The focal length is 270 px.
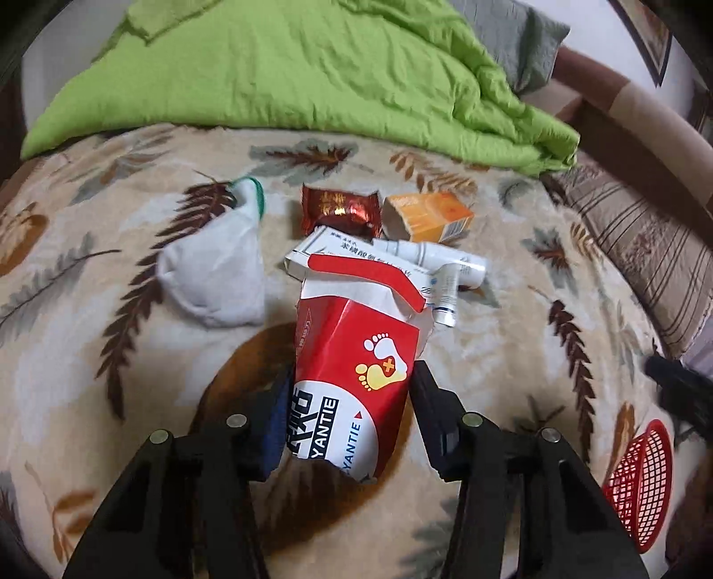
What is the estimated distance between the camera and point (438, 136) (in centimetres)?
41.1

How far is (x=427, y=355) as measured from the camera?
17.8cm

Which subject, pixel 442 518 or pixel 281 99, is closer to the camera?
pixel 442 518

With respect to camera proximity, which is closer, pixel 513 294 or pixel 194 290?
pixel 194 290

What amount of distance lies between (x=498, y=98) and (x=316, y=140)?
1.544 ft

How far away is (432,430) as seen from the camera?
80 mm

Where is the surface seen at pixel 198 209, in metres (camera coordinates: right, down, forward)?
(-0.140, -0.079, 0.208)

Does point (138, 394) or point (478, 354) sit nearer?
point (138, 394)

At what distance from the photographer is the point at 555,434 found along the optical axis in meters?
0.061

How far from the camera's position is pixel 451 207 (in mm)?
267

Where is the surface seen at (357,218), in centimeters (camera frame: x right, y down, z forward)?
(0.1, -6.5, 22.0)

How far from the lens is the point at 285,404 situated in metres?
0.093

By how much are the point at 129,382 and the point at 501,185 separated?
22.97 inches

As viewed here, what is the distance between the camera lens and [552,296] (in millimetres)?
260

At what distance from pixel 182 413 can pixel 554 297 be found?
36.2cm

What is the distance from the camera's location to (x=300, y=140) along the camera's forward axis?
0.340m

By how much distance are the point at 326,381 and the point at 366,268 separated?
5.3 cm

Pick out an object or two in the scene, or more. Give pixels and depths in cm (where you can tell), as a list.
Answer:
- dark red snack packet (341, 214): 21.5 cm
- red basket (642, 486)
- white box (321, 240): 20.5 cm
- small white tube (446, 299): 18.0 cm
- white bottle (428, 258): 21.1 cm
- red box (352, 370): 10.0 cm
